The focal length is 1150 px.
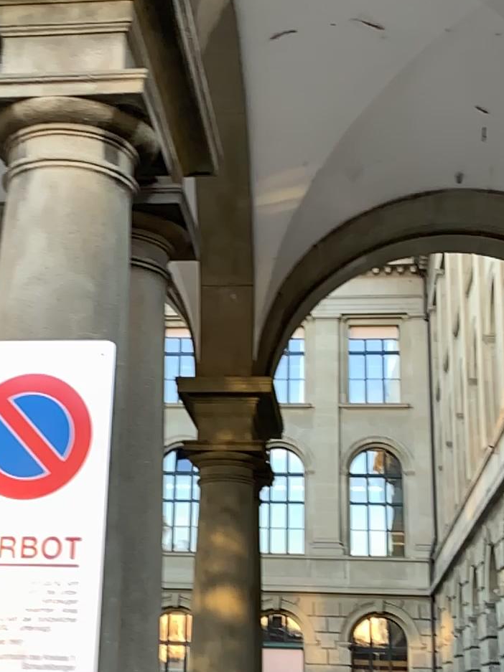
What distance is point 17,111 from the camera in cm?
305

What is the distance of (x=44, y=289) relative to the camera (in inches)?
116

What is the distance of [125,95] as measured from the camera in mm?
3070

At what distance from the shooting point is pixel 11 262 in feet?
9.68

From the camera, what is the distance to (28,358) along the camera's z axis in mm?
2804

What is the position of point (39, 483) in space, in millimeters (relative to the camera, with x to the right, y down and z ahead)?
(-505, 349, 2698)

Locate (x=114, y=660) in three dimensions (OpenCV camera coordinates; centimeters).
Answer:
(-39, 92, 324)

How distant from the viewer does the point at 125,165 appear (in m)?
3.13

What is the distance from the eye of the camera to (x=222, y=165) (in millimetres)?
4085

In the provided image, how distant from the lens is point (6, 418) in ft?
8.95

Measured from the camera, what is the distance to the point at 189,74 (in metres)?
3.90
